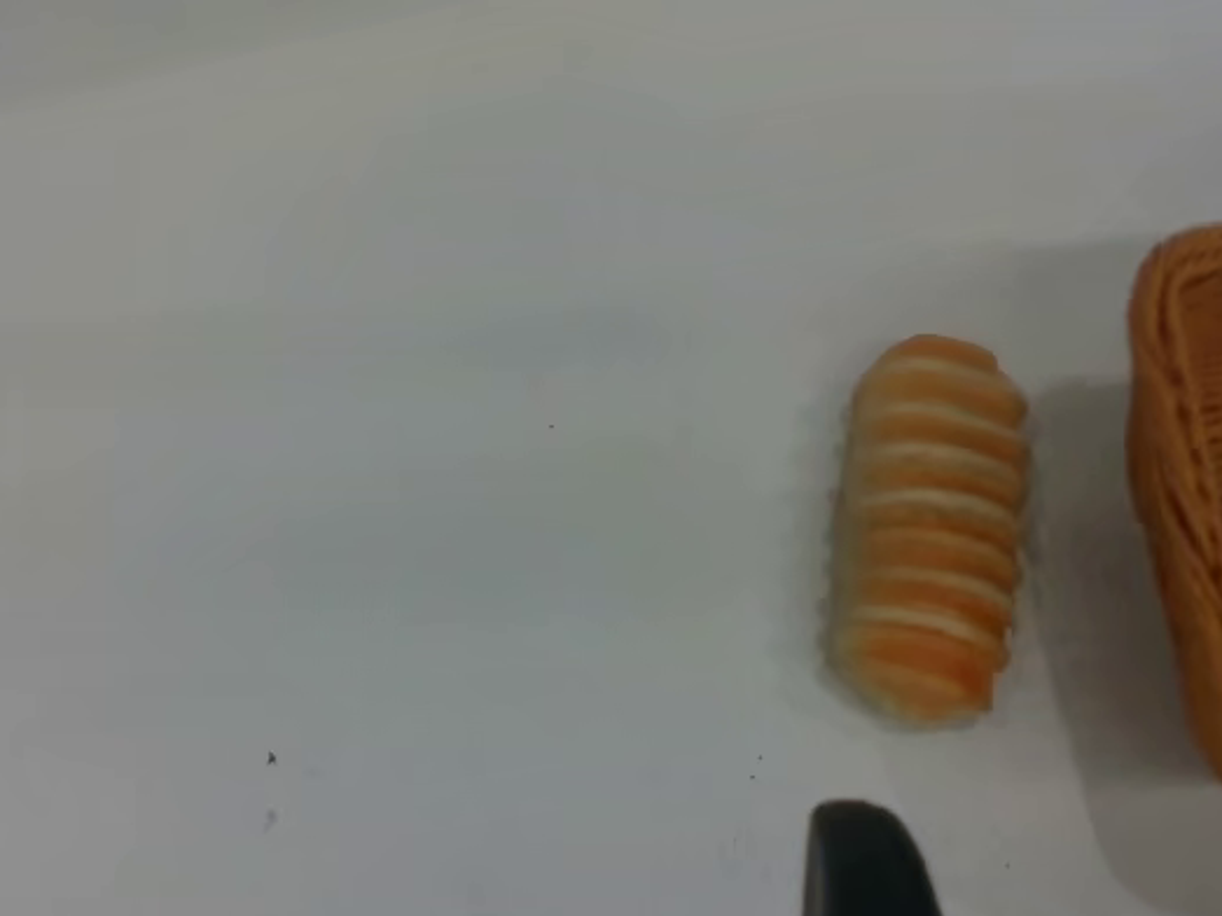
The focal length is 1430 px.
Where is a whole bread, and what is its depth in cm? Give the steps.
Pixel: (933, 531)
Edges: (832, 523), (1022, 539)
Apparent size = √((1022 − 832)² + (539 − 523)²) = 191 px
Real size ≈ 6.6 cm
Depth = focal length × real size ÷ apparent size = 1430 × 6.6 ÷ 191 = 49.4 cm
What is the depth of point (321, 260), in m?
0.580
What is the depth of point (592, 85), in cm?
62.0
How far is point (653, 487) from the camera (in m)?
0.543
